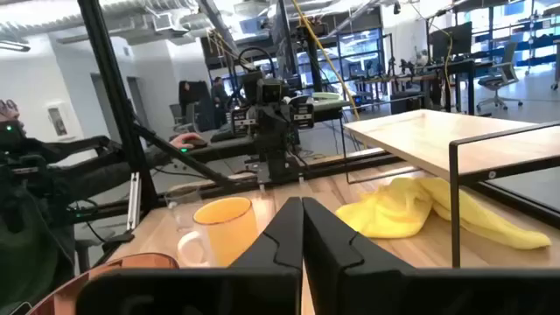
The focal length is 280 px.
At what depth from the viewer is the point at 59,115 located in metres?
4.22

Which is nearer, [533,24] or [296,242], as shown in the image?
[296,242]

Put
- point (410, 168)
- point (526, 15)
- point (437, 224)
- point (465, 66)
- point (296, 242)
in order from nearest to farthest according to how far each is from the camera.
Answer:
point (296, 242) → point (437, 224) → point (410, 168) → point (465, 66) → point (526, 15)

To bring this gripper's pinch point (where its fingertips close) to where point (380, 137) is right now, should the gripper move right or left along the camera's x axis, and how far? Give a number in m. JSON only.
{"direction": "right", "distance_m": 0.161}

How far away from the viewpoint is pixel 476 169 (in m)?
0.28

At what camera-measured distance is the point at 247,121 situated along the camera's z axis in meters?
0.59

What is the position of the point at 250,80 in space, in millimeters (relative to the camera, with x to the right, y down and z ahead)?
(-61, -176, 641)

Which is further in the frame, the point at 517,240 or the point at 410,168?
the point at 410,168

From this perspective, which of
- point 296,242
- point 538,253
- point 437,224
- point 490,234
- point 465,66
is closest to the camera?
point 296,242

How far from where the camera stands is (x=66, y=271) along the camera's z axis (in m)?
0.55

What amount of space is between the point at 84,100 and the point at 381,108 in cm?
447.6

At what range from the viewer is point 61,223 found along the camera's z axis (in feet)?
2.50

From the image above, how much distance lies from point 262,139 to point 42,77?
485.5 cm

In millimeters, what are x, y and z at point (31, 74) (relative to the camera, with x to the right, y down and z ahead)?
(-3513, -1201, 4024)

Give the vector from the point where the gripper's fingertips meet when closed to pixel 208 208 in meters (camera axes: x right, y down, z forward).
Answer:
(-0.114, 0.056, 0.320)

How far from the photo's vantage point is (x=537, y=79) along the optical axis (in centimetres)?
410.0

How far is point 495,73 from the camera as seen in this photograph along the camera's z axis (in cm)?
407.0

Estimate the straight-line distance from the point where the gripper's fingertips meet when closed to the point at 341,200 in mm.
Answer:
522

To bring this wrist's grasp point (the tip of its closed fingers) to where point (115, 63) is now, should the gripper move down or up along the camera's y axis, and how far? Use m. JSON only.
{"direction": "up", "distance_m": 0.252}

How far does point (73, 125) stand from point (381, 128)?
5025 mm

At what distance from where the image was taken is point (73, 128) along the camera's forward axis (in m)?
4.32

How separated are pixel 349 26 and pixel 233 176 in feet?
13.67

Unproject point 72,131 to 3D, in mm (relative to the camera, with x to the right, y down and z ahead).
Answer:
(-3134, -418, 4310)

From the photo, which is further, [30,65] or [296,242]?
[30,65]

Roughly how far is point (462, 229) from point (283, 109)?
15.36 inches

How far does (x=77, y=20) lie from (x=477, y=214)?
4.83m

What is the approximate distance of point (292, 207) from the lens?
0.10m
